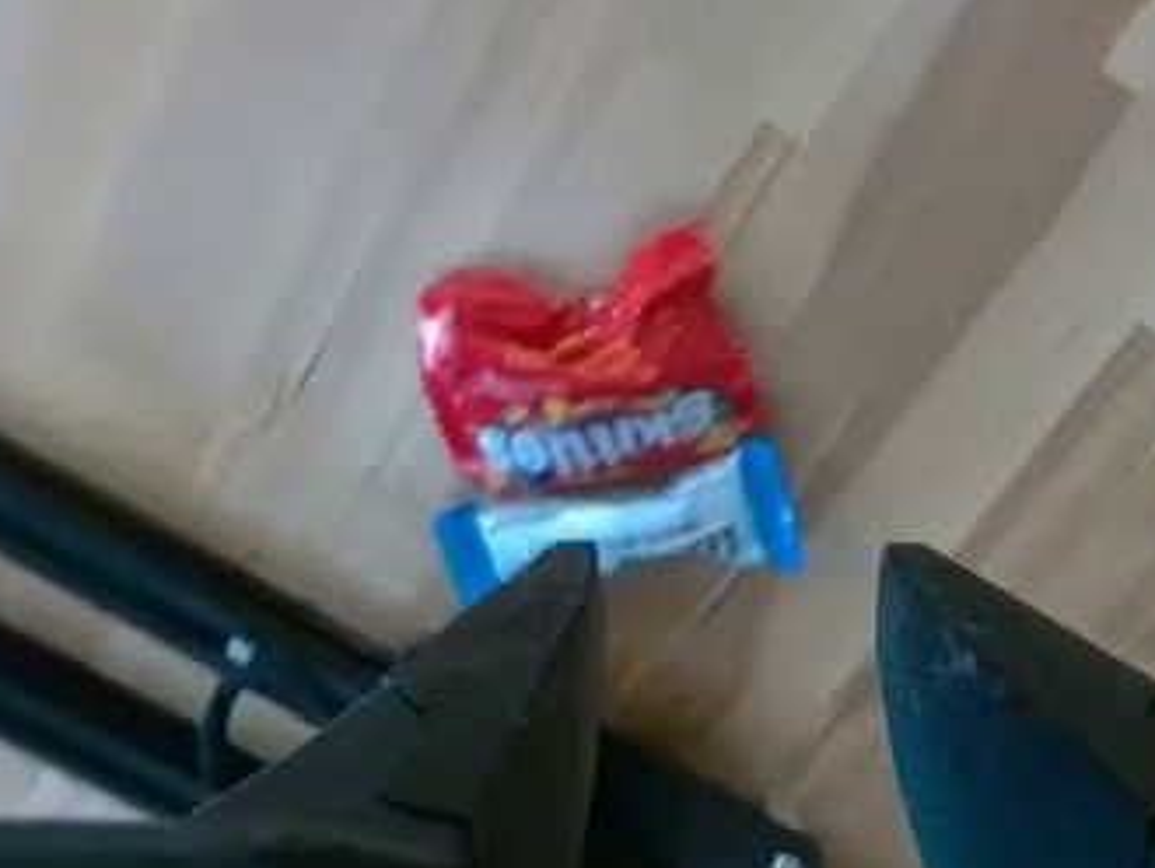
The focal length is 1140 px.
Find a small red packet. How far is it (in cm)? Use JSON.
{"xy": [579, 411], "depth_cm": 26.1}
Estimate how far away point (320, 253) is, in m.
0.276
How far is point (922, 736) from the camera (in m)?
0.092
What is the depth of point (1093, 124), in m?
0.252
